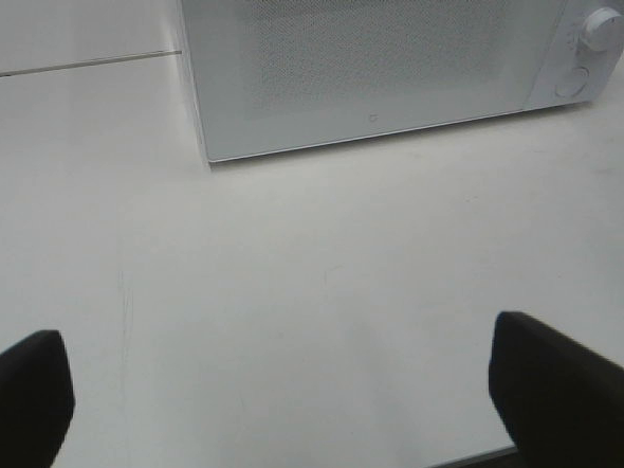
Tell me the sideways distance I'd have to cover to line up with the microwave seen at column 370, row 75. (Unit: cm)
right by 8.7 centimetres
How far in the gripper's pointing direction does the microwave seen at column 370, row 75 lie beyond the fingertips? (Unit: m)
around 0.406 metres
